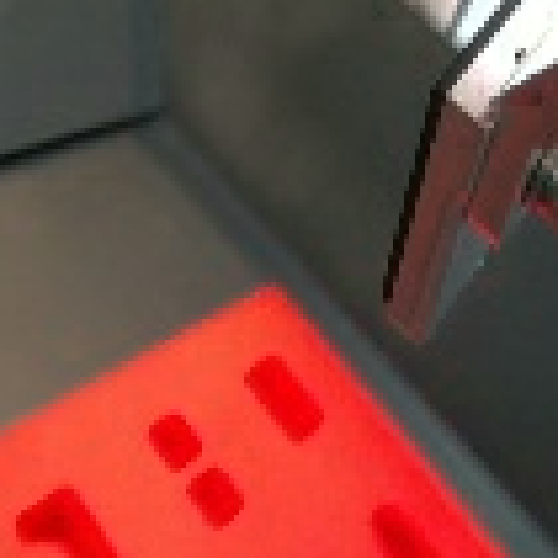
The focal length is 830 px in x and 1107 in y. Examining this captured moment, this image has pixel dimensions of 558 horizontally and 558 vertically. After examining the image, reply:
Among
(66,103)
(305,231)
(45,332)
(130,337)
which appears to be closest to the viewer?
(45,332)

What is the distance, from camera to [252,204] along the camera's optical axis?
585mm

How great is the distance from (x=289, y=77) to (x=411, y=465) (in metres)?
0.236

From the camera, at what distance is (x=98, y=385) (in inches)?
13.56

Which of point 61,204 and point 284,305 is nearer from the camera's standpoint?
point 284,305

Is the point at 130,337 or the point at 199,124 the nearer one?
the point at 130,337

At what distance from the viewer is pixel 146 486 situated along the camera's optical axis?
1.068 feet

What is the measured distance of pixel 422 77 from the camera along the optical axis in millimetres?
536

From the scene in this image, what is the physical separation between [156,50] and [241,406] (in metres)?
0.291

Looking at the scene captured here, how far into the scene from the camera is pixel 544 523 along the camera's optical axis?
52.4cm

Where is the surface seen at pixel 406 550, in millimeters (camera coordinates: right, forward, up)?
(58, 394, -93)

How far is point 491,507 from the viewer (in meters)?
0.518

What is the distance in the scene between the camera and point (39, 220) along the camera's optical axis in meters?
0.472

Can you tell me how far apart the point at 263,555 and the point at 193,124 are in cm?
31.8

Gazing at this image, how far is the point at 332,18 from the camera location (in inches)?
21.87

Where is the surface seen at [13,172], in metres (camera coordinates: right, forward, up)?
(-0.160, 0.485, 0.048)

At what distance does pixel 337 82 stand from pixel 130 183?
0.147 metres

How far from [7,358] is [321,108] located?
0.258m

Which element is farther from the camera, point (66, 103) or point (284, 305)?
point (66, 103)

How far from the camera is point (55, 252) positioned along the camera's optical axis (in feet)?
1.513

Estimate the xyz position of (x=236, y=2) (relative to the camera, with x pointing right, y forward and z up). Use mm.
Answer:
(-31, 581, 147)

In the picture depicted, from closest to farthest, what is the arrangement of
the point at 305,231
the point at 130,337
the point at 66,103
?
the point at 130,337
the point at 66,103
the point at 305,231

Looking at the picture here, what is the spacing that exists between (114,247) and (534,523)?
284 mm
